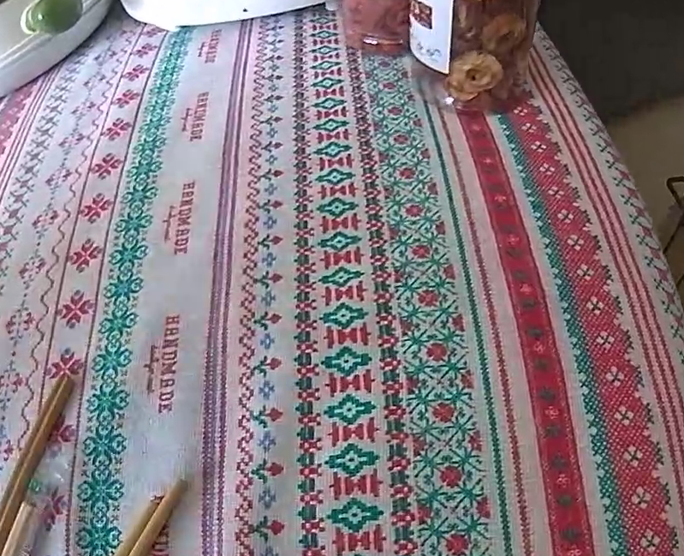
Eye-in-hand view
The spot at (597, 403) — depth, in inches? About 6in
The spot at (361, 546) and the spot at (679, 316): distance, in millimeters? About 153mm
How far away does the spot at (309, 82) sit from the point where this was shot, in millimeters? About 270mm
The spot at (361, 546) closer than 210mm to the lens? Yes
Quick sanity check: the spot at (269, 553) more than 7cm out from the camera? Yes
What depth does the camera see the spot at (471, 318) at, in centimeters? About 18cm
